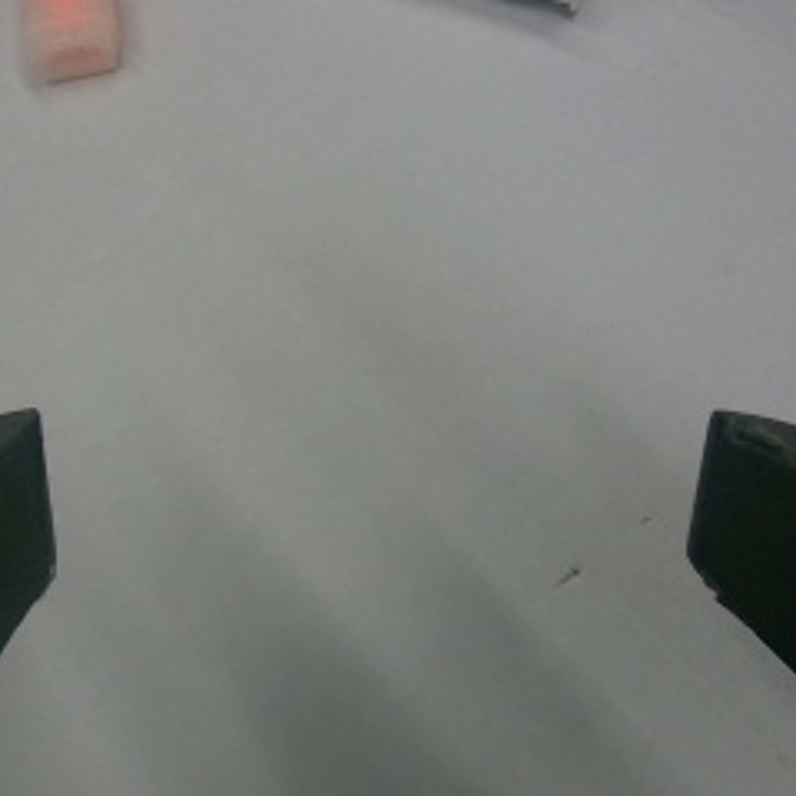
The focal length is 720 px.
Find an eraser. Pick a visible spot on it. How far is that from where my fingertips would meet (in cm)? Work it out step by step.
Where the fingertips would meet: pixel (364, 438), depth ≈ 11.2 cm
Eraser: pixel (81, 38), depth ≈ 21.8 cm
Forward = object depth − fingertip depth = 21.8 − 11.2 = 10.6 cm
Right of the fingertips ≈ -7.8 cm
Down from the fingertips ≈ -11.6 cm
Distance = √(forward² + right² + down²) = √(10.6² + (-7.8)² + (-11.6)²) = 17.5 cm
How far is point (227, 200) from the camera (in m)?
0.183
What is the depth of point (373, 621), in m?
0.133
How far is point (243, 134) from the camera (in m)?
0.194
